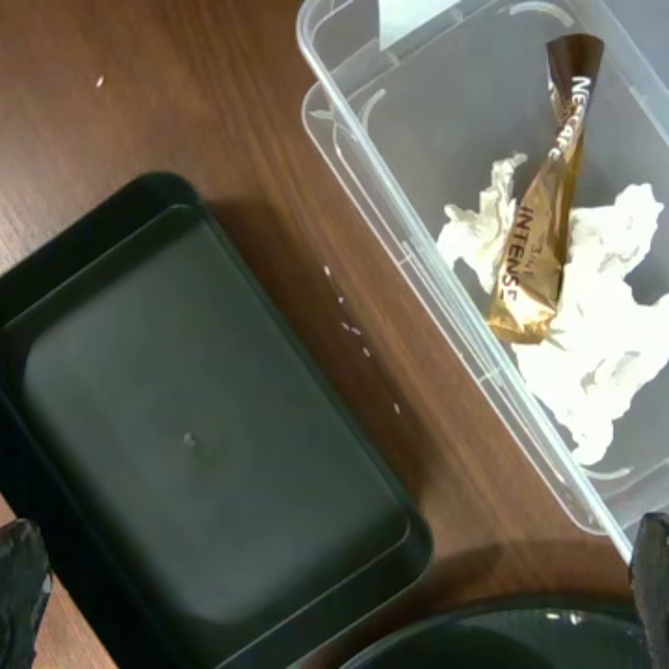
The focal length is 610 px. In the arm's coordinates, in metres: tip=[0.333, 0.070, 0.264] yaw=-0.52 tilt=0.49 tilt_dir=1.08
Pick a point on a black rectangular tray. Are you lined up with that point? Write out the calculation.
Black rectangular tray: at (164, 435)
Where the gripper would land: (351, 409)
Error right in the image: about -0.115 m
Error up in the image: about -0.017 m
Image right, in the arm's axes = (cos(yaw), sin(yaw)) = (cos(-0.52), sin(-0.52)) = (0.868, -0.497)
Image up, in the arm's axes = (-sin(yaw), cos(yaw)) = (0.497, 0.868)
Move = error right * image right + error up * image up = -0.115 * (0.868, -0.497) + (-0.017) * (0.497, 0.868) = (-0.108, 0.042) m
New position = tip + move = (0.333, 0.070) + (-0.108, 0.042) = (0.225, 0.112) m
Distance to move = sqrt((-0.108)^2 + 0.042^2) = 0.116 m
Lined up (within 0.02 m)? 0.116 >= 0.02, so no
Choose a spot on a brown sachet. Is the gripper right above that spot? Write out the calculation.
Brown sachet: at (523, 307)
Where the gripper would land: (351, 409)
Error right in the image: about 0.094 m
Error up in the image: about 0.059 m
Image right, in the arm's axes = (cos(yaw), sin(yaw)) = (cos(-0.52), sin(-0.52)) = (0.868, -0.497)
Image up, in the arm's axes = (-sin(yaw), cos(yaw)) = (0.497, 0.868)
Move = error right * image right + error up * image up = 0.094 * (0.868, -0.497) + 0.059 * (0.497, 0.868) = (0.111, 0.004) m
New position = tip + move = (0.333, 0.070) + (0.111, 0.004) = (0.444, 0.074) m
Distance to move = sqrt(0.111^2 + 0.004^2) = 0.111 m
Lined up (within 0.02 m)? 0.111 >= 0.02, so no
